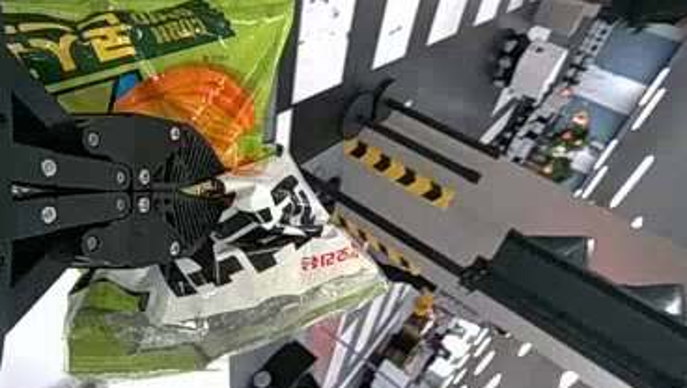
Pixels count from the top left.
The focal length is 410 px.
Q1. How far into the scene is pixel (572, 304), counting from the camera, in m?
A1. 1.48

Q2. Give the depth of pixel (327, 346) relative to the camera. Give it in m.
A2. 5.49

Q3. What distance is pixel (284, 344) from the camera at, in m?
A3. 3.79

